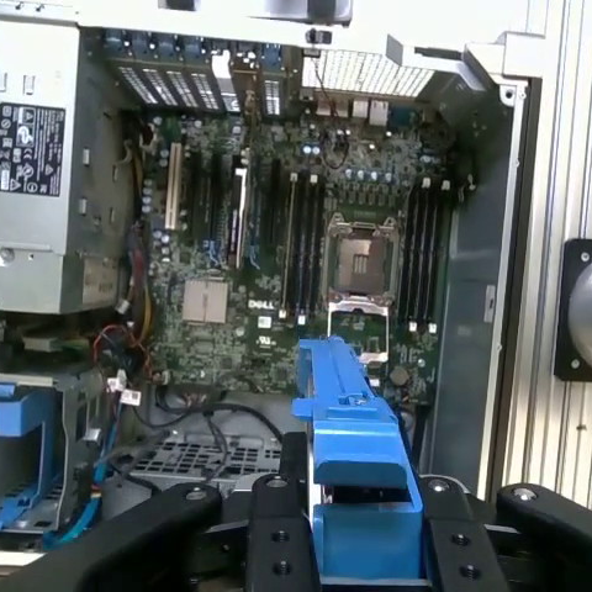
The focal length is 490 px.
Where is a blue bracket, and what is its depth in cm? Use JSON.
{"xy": [366, 542], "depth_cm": 10.0}
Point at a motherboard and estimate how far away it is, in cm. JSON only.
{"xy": [290, 231], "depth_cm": 50.9}
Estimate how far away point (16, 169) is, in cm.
35.6
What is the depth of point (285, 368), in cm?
52.0
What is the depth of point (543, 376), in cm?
55.9
